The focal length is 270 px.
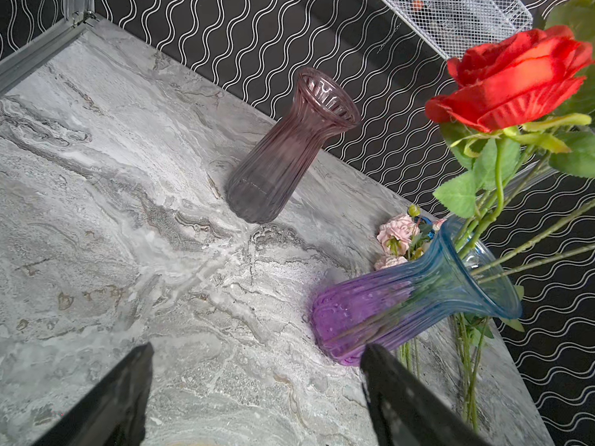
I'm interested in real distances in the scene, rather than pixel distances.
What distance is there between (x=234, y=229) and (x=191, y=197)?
0.082 meters

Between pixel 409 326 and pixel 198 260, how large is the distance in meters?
0.264

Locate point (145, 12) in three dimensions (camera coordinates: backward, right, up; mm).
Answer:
(-513, -323, 420)

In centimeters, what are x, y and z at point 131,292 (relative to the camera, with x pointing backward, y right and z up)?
(-27.4, -18.4, -7.3)

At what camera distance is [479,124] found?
19.9cm

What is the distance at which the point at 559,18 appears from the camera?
248 millimetres

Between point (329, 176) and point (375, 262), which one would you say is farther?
point (329, 176)

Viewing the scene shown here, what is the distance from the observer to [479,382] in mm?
601

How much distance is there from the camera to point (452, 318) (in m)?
0.673

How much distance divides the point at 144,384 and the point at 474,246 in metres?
0.343

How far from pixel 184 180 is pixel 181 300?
0.183 metres

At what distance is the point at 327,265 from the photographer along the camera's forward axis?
50.4cm

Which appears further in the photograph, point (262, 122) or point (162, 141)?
point (262, 122)

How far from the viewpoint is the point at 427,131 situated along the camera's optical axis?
2.524 feet

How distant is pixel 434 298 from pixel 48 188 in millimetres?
441

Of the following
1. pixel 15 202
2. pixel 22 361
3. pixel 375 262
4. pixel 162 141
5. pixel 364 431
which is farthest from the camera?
pixel 375 262

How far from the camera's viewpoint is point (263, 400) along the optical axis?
12.07 inches

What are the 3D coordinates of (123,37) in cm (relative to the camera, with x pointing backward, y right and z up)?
(-49.6, -36.2, 36.2)

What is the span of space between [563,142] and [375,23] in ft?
1.577

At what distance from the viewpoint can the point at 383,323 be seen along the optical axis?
1.082 ft

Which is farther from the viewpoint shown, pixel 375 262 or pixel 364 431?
pixel 375 262

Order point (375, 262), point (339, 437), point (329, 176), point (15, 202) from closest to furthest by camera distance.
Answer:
point (15, 202) < point (339, 437) < point (375, 262) < point (329, 176)

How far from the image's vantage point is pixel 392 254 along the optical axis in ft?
2.152
